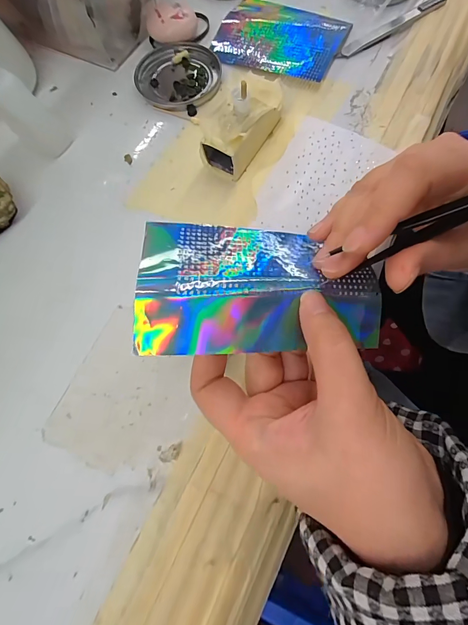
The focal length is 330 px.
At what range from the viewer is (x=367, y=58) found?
267 millimetres

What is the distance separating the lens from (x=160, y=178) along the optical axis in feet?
0.881

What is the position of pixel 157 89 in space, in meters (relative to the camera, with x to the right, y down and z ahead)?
(-0.071, -0.214, 0.289)

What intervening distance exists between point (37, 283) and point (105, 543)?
171 mm

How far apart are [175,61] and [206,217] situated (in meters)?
0.177

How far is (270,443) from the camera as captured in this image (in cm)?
15.3

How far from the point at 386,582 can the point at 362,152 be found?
26.3 cm

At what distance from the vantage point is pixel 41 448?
0.234 metres

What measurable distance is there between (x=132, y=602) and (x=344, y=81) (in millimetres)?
396

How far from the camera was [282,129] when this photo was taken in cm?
26.2

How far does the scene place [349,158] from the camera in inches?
9.80

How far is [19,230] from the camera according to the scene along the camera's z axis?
27.0 cm

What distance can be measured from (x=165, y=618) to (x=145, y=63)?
40.3 centimetres

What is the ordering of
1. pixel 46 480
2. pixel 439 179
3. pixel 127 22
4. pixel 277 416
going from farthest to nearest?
pixel 127 22 → pixel 46 480 → pixel 277 416 → pixel 439 179

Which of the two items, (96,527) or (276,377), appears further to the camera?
(96,527)

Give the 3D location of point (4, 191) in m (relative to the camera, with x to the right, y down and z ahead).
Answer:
(-0.170, -0.096, 0.258)

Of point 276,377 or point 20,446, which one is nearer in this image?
point 276,377

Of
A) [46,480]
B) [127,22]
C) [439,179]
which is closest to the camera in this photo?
[439,179]

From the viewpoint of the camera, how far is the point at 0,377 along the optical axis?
0.249m

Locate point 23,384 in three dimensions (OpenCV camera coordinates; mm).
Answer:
(-134, 41, 246)

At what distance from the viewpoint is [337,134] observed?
0.255 m

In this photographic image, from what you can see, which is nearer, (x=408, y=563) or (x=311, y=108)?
(x=408, y=563)

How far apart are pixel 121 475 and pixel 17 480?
0.061 metres
